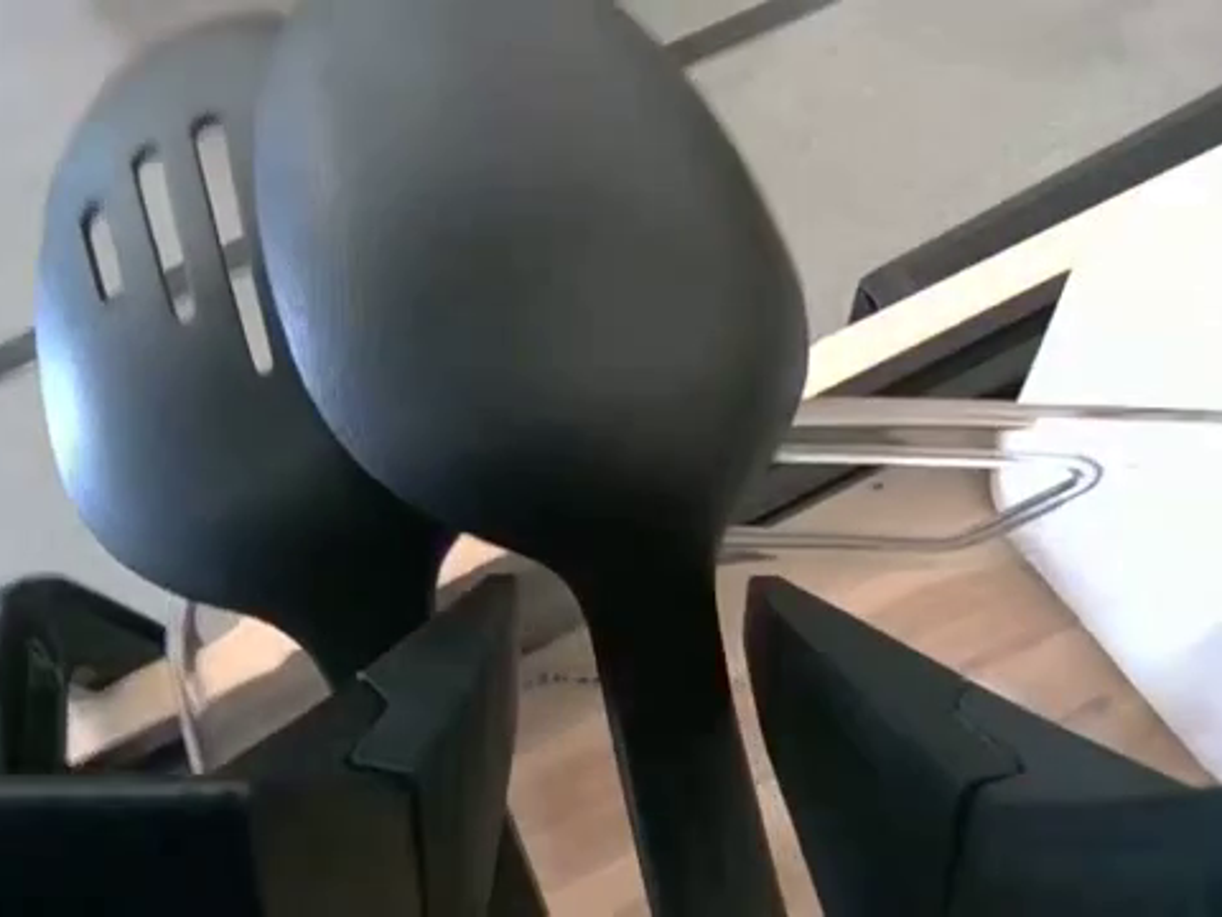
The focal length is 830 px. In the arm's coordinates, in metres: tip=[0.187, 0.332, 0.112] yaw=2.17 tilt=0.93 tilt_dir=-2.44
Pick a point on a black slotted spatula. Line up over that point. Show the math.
Black slotted spatula: pixel (159, 383)
Going straight down, the gripper lands at: (635, 609)
Gap right in the image ≈ -0.061 m
Gap up in the image ≈ 0.026 m
Image right, in the arm's axes = (cos(yaw), sin(yaw)) = (cos(2.17), sin(2.17)) = (-0.564, 0.826)
Image up, in the arm's axes = (-sin(yaw), cos(yaw)) = (-0.826, -0.564)
Move = gap right × image right + gap up × image up = -0.061 × (-0.564, 0.826) + 0.026 × (-0.826, -0.564) = (0.013, -0.065) m
Target = tip + move = (0.187, 0.332) + (0.013, -0.065) = (0.200, 0.267) m
Length of the move = √(0.013² + (-0.065)²) = 0.066 m
Lined up before moving (within 0.02 m)? 0.066 ≥ 0.02, so no
